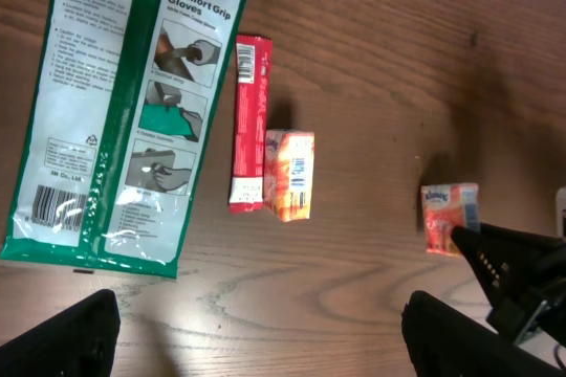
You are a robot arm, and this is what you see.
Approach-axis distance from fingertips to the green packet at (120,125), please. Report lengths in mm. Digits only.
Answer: 189
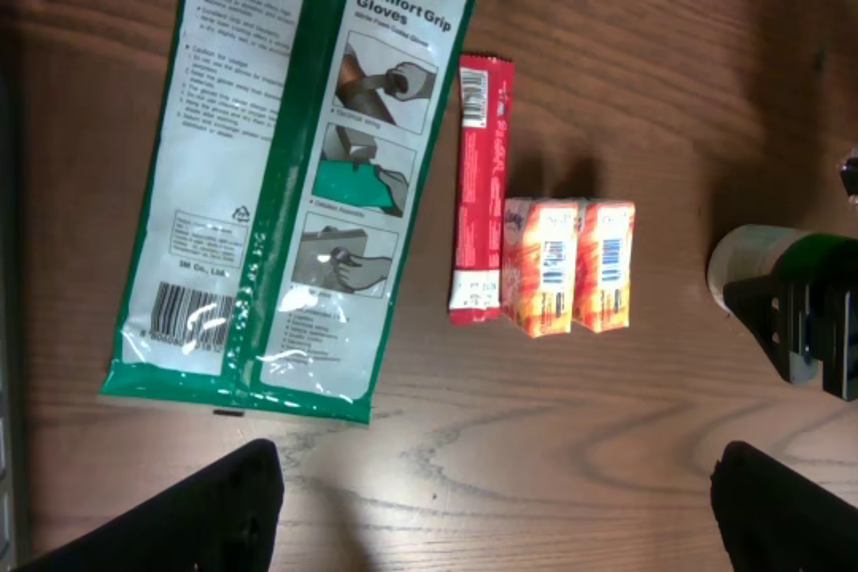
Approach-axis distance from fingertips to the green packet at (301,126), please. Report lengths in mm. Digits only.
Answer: 201
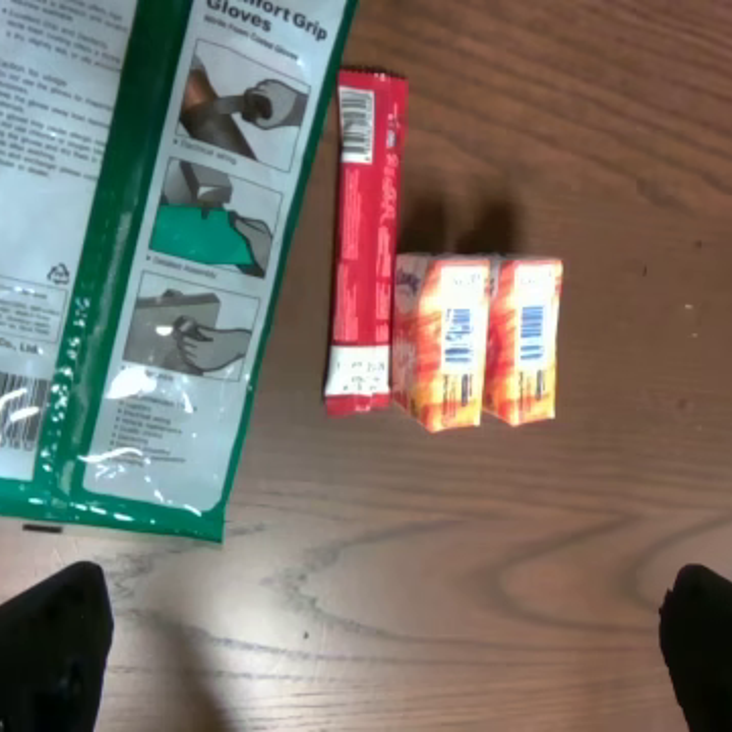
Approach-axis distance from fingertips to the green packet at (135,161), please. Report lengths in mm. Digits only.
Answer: 201
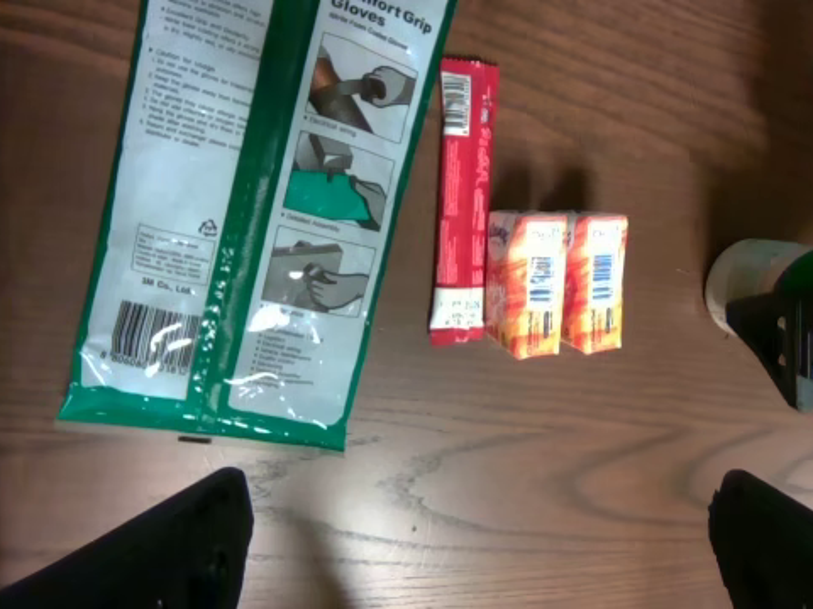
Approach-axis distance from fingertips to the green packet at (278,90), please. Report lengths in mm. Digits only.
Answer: 208
